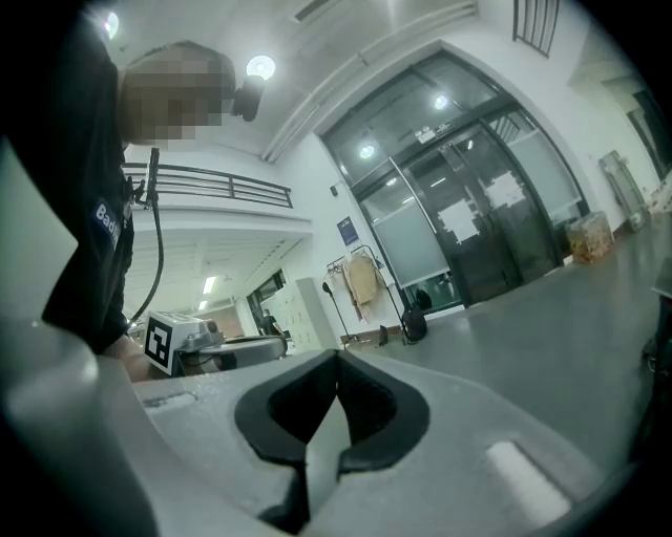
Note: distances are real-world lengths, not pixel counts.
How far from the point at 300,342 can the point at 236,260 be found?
2.325 m

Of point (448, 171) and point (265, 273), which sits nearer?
point (448, 171)

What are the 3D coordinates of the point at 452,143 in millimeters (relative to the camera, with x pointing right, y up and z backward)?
(1728, 1905, -1730)

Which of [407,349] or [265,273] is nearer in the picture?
[407,349]

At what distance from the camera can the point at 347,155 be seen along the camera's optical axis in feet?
9.360

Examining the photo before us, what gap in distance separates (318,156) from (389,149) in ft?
4.607

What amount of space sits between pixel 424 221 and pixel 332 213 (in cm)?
158.5

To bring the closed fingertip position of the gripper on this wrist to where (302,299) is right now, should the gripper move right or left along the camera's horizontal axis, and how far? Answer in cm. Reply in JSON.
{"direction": "left", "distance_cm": 66.1}

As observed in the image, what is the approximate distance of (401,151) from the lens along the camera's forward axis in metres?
2.158

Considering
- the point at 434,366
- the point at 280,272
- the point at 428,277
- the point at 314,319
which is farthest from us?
the point at 280,272

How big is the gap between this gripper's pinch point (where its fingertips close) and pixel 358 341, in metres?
2.948

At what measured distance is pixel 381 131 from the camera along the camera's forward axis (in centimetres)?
238.8

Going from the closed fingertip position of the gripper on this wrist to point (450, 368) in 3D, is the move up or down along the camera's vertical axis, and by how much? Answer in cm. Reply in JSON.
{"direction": "down", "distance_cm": 80.7}

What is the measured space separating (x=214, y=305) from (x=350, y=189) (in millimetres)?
5777

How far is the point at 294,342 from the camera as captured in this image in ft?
10.580

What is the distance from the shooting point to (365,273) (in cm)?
231.9

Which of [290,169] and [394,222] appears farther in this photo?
[290,169]

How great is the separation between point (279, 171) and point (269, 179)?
659mm

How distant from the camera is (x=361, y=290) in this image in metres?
2.213

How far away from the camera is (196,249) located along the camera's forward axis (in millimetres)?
1996

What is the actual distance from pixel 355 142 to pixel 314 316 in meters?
3.577

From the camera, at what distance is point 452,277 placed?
2093 mm

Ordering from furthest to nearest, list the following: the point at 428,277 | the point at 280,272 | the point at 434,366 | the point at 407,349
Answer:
1. the point at 280,272
2. the point at 428,277
3. the point at 407,349
4. the point at 434,366

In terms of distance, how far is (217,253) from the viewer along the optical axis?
103.85 inches

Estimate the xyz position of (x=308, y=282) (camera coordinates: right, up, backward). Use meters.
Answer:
(-0.607, -0.294, -3.154)

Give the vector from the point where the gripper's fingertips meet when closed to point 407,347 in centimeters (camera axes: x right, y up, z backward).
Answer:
(88.3, -95.2, -168.2)

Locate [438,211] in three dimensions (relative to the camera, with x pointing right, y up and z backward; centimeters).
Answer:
(148.4, 84.5, -206.2)
